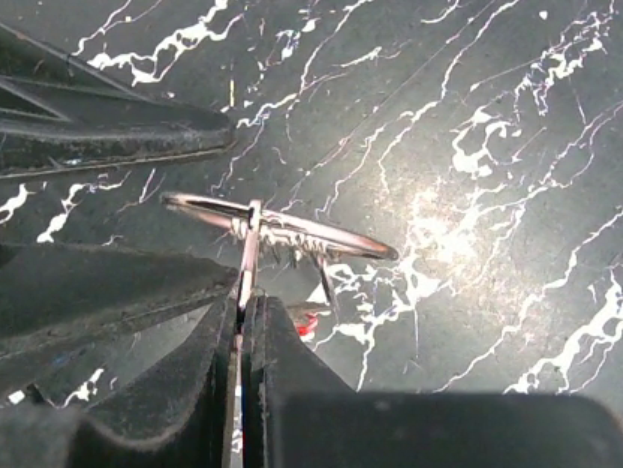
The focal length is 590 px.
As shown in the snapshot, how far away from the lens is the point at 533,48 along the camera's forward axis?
376 millimetres

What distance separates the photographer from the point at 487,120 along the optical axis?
1.238ft

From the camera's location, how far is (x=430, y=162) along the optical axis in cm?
37.9

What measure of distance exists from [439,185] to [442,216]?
20 mm

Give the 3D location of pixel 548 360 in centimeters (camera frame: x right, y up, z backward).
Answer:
(14.8, -7.9, -37.4)

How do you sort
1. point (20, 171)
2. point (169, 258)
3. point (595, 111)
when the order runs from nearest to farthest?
point (20, 171) < point (169, 258) < point (595, 111)

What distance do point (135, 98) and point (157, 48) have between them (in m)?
0.27

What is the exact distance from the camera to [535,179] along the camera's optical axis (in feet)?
1.23

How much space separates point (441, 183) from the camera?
1.243 feet

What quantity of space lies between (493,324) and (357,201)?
115mm

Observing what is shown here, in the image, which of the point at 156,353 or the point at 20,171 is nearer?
the point at 20,171

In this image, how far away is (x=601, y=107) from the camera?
373 mm

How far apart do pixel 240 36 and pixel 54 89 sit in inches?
10.29

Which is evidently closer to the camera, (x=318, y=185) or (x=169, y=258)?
(x=169, y=258)

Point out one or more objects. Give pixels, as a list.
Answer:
- thin flat key [247, 267]
- keyring [279, 230]

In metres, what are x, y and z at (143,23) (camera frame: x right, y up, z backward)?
(-0.114, 0.142, -0.392)

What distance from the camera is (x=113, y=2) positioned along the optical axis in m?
0.39

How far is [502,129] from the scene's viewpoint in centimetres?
37.7
